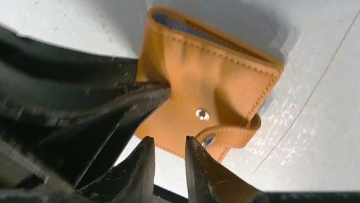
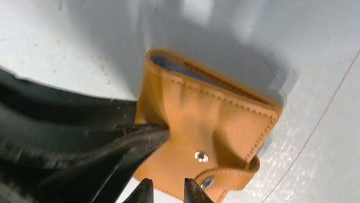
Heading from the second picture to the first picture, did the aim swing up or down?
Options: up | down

down

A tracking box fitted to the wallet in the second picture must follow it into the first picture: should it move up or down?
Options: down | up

up

